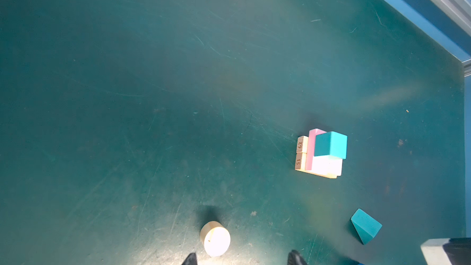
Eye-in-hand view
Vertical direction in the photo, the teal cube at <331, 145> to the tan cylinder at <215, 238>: down.
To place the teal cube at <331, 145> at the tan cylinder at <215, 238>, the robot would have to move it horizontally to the left in the image.
